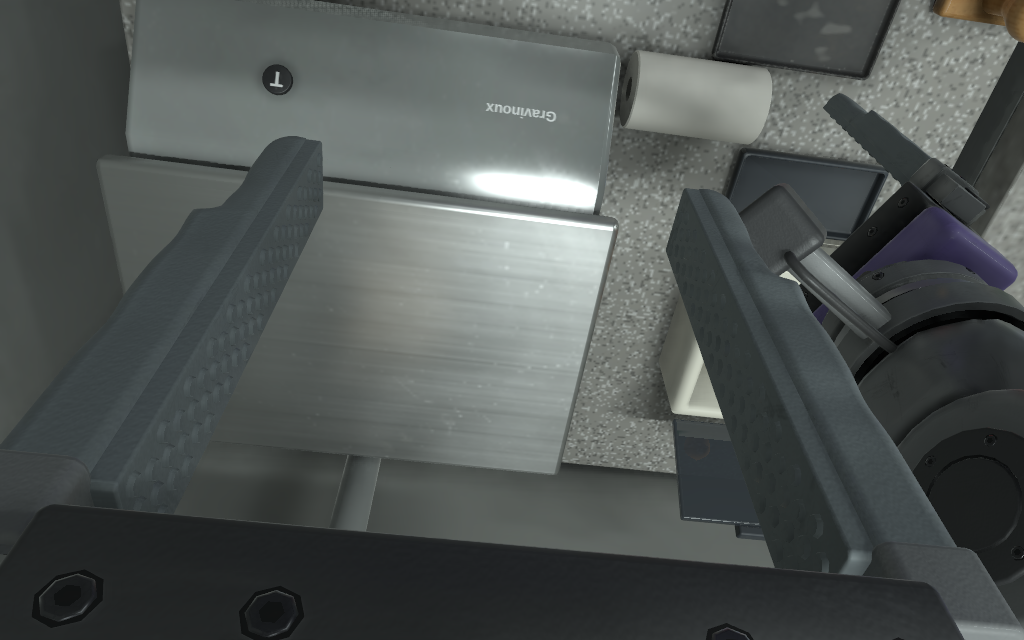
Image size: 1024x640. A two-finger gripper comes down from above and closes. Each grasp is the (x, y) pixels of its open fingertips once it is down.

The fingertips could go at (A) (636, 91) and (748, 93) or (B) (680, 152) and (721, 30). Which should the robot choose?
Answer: B

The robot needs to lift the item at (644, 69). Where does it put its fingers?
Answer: [[678, 141], [706, 39]]

